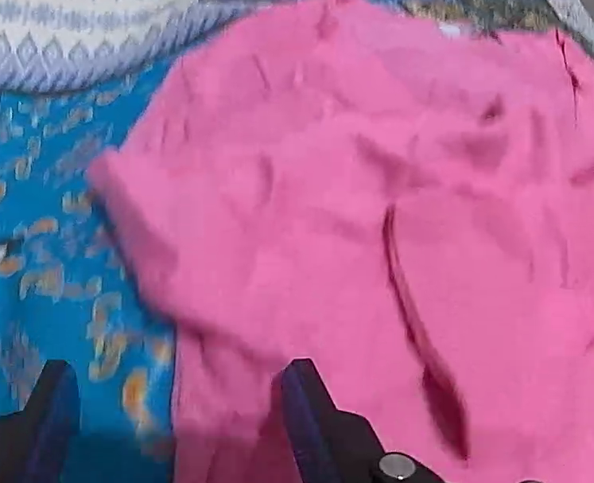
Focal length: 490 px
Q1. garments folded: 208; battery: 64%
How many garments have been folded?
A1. 208 garments have been folded.

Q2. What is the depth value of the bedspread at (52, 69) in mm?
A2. 268 mm.

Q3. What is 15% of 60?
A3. It's 9

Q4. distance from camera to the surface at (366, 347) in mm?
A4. 140 mm.

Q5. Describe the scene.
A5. A pink garment is spread out over a blue fabric with orange and pale markings. A white and grey patterned fabric is at the top left, and dark gripper fingers reach in from the bottom. The picture is slightly blurry.

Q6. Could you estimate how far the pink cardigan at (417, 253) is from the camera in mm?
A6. 158 mm.

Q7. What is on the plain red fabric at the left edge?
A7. The fabric at the left edge is blue with a pattern, not plain red.

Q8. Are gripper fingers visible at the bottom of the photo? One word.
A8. Yes

